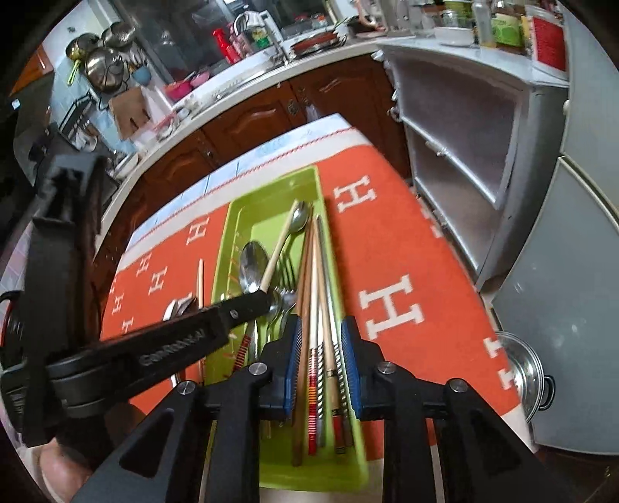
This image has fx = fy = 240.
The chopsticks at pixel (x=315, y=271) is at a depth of 22.6 cm.
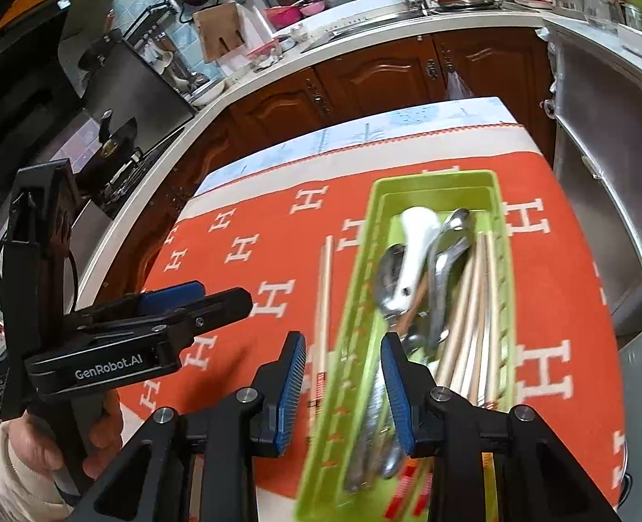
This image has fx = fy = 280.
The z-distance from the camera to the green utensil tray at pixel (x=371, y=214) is 24.9 cm.
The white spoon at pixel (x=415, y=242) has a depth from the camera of 22.7 cm.
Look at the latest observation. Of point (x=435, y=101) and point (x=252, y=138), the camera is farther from point (x=252, y=138).
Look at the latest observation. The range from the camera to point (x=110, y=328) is 11.1 cm.
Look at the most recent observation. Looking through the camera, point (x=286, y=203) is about 40.1 cm away.
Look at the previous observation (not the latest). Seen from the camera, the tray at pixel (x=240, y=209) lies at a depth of 29.0 cm.
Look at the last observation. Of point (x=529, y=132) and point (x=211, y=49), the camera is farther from point (x=211, y=49).
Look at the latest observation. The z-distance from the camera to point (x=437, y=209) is 26.7 cm.
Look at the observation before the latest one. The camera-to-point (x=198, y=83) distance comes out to 92.2 cm.
